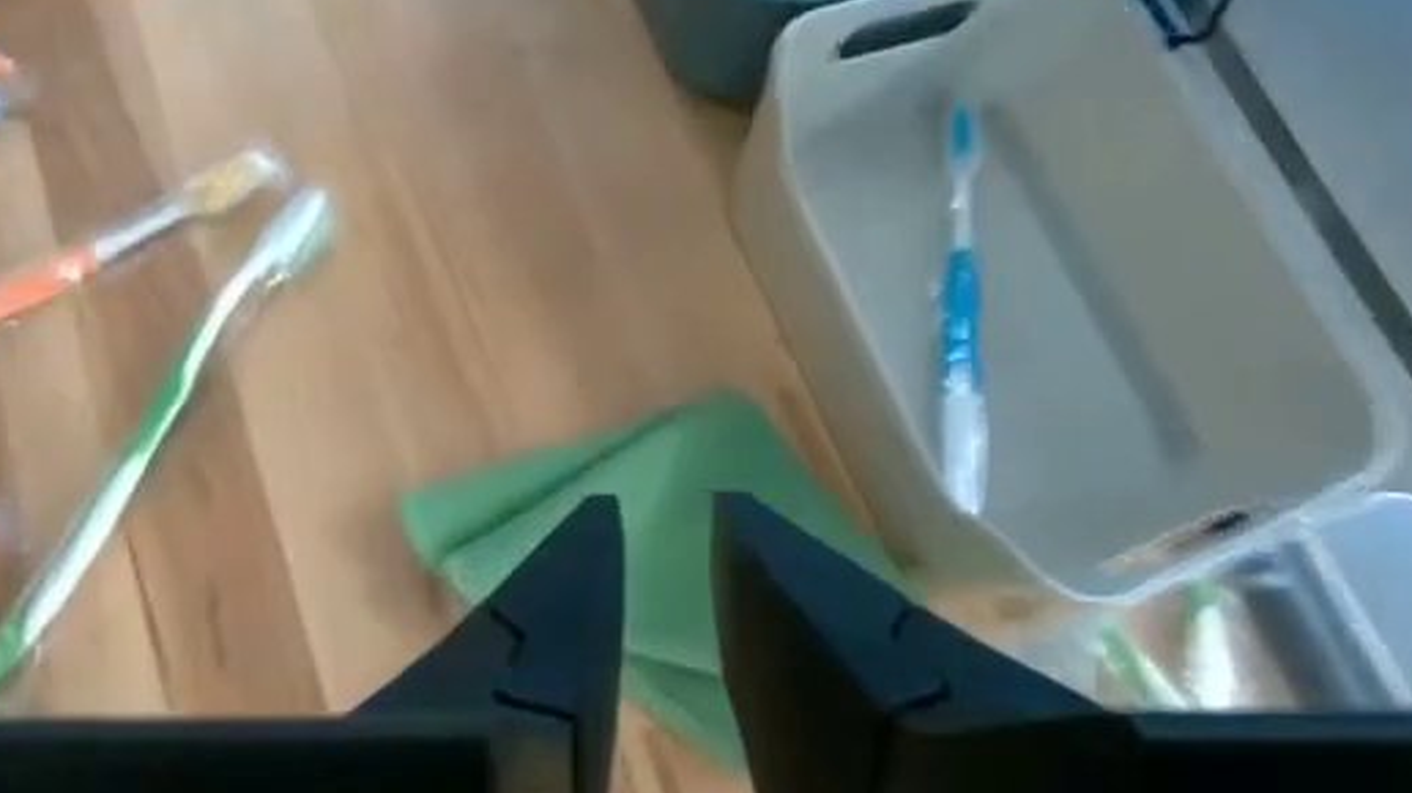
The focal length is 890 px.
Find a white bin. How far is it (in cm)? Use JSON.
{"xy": [1175, 395], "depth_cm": 32.7}
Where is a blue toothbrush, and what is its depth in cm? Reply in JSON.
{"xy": [964, 370], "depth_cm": 32.2}
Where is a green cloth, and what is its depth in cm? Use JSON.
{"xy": [707, 449], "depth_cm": 29.9}
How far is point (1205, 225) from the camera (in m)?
0.299
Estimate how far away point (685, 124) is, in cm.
35.2
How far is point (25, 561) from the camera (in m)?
0.265
